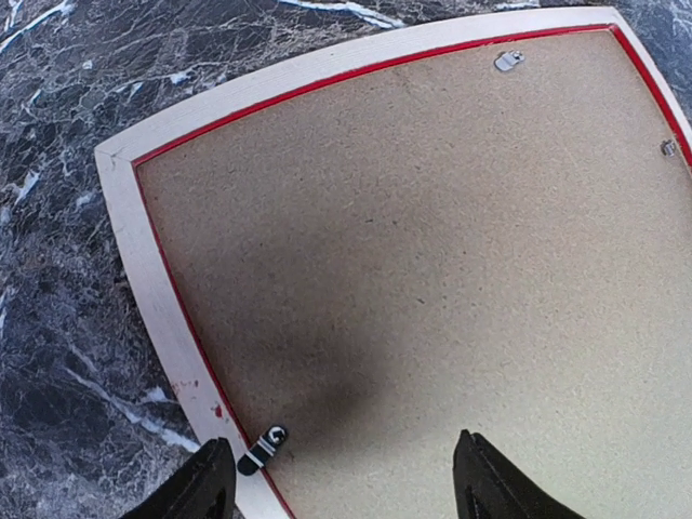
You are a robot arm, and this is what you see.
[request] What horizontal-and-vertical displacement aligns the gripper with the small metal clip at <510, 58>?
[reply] 85 millimetres right and 118 millimetres up.
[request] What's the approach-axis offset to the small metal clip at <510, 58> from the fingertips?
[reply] It's 120 millimetres.
